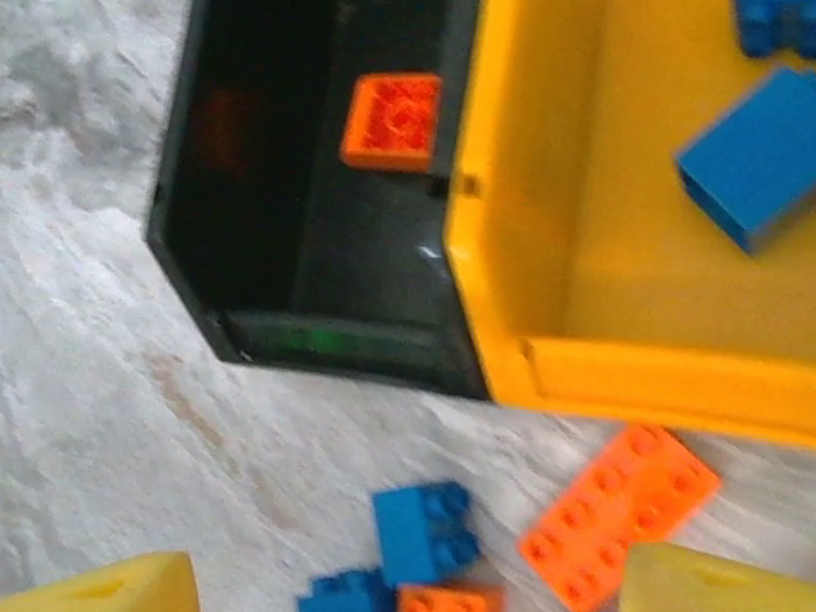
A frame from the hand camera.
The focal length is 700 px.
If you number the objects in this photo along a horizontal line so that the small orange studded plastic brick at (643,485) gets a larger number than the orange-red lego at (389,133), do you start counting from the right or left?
left
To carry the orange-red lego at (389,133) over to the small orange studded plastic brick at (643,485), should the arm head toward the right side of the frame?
yes
